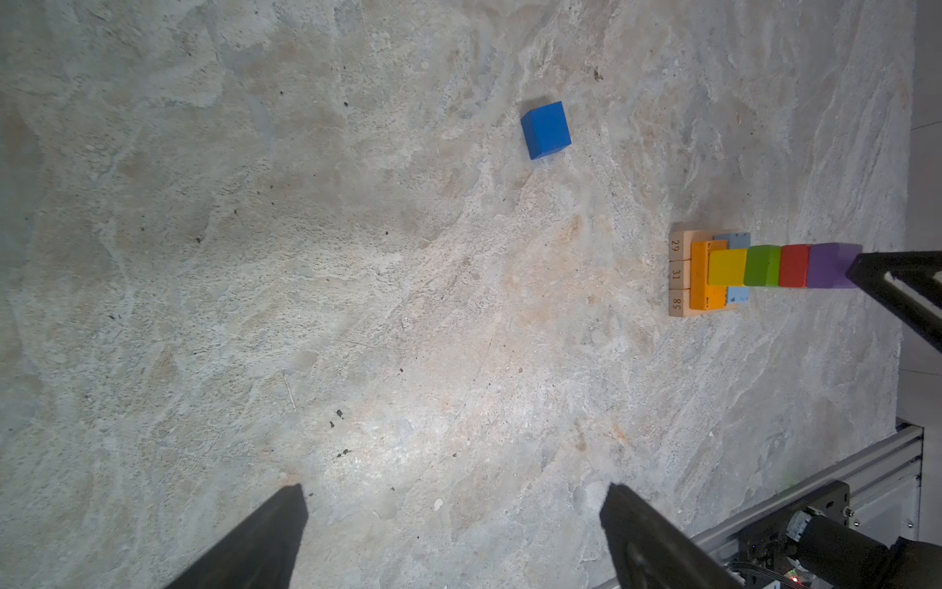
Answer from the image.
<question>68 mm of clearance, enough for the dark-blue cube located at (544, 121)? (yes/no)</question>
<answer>Yes.</answer>
